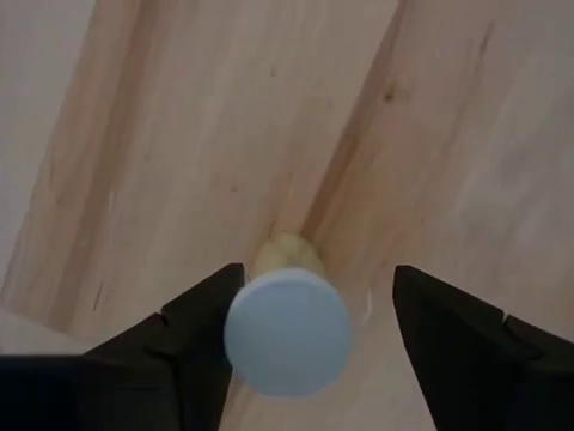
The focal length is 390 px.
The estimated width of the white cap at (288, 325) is 2.7 cm.
